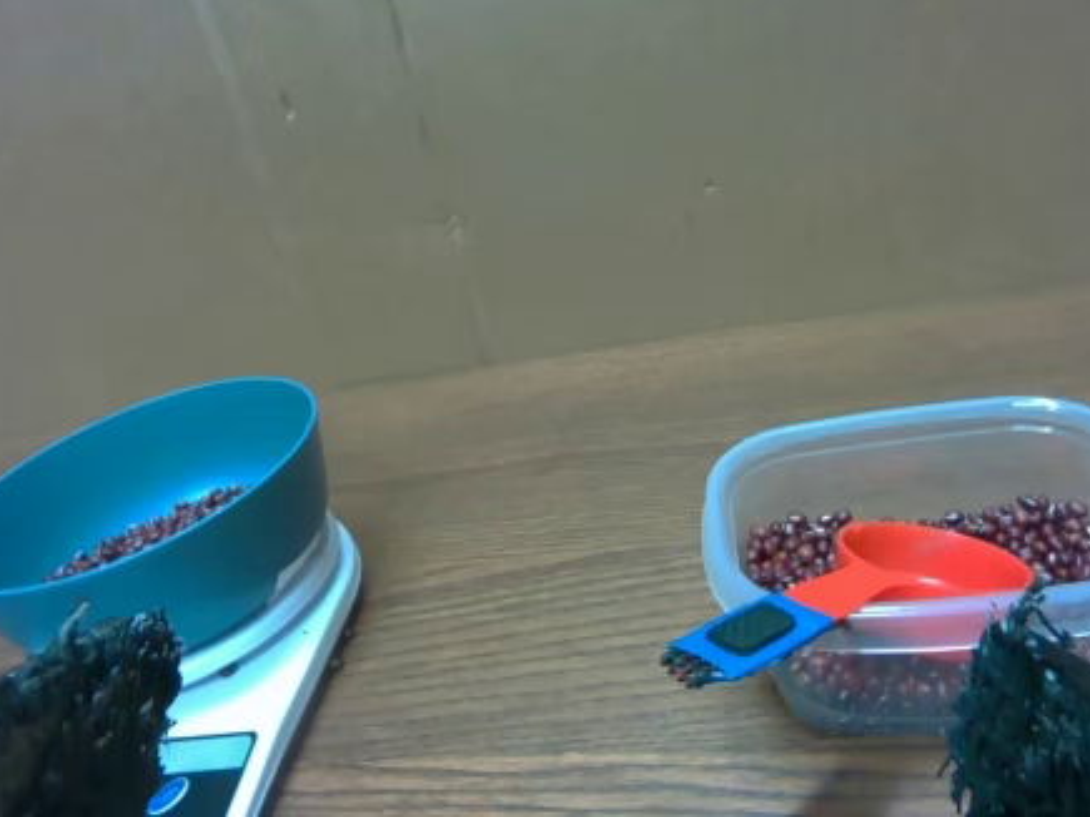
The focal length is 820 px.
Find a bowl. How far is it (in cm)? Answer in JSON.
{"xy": [224, 432], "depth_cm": 44.5}
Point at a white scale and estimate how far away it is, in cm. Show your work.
Position in the image: (251, 677)
Edges: (206, 646), (313, 702)
Apparent span = √((313 - 206)² + (702 - 646)²) = 121 px
Actual span ≈ 5.2 cm
Depth = focal length × actual span / apparent span = 820 × 5.2 / 121 = 35.2 cm
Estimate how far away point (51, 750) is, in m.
0.073
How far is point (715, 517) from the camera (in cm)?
30.7
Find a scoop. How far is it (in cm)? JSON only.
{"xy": [903, 562], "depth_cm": 28.2}
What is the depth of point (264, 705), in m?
0.334
